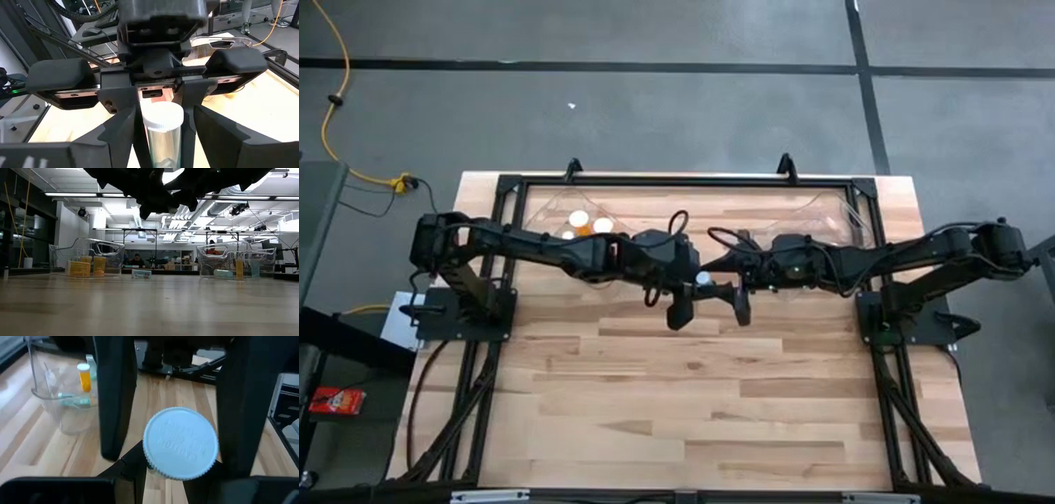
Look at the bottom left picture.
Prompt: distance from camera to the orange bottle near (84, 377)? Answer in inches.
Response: Roughly 14 in from the viewpoint.

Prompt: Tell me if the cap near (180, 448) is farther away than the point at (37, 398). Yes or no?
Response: no

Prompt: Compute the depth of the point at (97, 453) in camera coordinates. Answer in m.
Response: It's roughly 0.28 m from the lens.

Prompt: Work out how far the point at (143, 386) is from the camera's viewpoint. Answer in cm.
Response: Close to 43 cm.

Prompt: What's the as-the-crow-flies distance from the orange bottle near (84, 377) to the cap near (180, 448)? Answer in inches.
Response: About 14 in apart.

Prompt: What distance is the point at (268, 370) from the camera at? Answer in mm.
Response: I'd say 66 mm.

